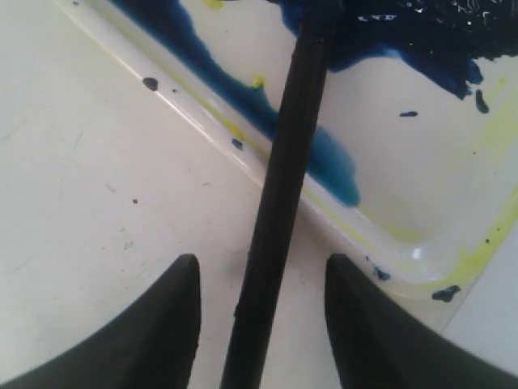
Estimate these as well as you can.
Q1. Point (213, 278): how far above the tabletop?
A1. 0.0 centimetres

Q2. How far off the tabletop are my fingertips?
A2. 2.0 centimetres

